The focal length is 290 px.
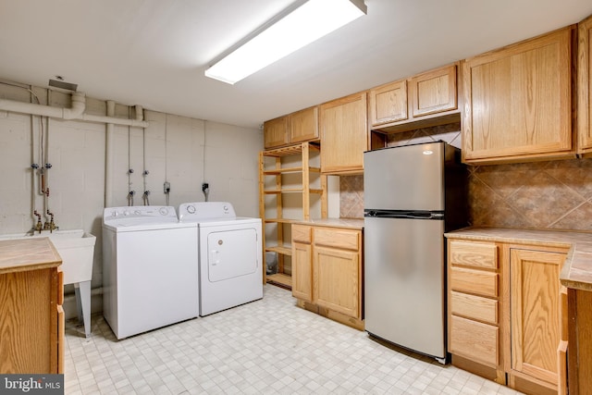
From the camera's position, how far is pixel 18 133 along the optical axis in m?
2.57

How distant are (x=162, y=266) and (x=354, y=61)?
237 cm

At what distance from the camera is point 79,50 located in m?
1.98

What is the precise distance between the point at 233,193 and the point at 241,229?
977mm

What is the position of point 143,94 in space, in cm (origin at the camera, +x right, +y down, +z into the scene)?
(-149, -101, 282)

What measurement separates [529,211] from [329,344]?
5.91 feet

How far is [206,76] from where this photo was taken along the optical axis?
2.33 meters

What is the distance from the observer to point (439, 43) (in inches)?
74.6

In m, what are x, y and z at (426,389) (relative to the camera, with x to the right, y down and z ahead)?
(0.79, 1.16, 1.73)

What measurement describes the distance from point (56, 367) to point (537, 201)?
296 centimetres

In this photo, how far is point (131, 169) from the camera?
3.17 meters

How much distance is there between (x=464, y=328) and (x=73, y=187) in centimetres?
354

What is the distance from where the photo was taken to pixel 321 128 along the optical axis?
3.12m

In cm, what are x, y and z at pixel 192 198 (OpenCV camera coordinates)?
(-130, 1, 363)

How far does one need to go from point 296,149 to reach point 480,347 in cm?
253

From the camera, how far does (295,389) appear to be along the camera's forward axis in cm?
174

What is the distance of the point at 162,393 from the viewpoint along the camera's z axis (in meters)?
1.72

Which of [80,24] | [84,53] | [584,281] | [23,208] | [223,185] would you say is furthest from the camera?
[223,185]

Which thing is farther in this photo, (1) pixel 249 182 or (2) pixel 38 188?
(1) pixel 249 182

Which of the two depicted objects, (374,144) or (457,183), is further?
(374,144)

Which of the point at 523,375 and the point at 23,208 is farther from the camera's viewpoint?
the point at 23,208

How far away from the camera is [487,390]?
1729 mm

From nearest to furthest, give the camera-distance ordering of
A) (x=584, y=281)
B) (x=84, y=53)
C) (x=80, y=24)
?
(x=584, y=281) < (x=80, y=24) < (x=84, y=53)
